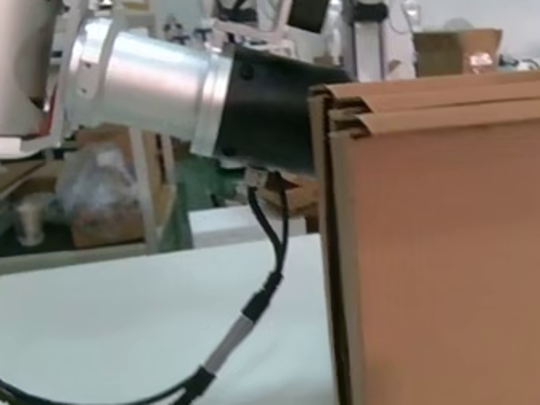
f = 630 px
[request] Am I right that the spot at column 428, row 296 is closer to the camera than the spot at column 89, row 23, or not? (yes/no)
[reply] yes
[request] between the spot at column 174, row 68 and the spot at column 391, row 306 which is further from camera
[reply] My answer is the spot at column 174, row 68.
[request] Could you estimate how far the spot at column 0, row 122 is from the camera?
[reply] 37.7 centimetres.
[request] What's the depth to the spot at column 63, row 306?
[reply] That's 70.1 centimetres.
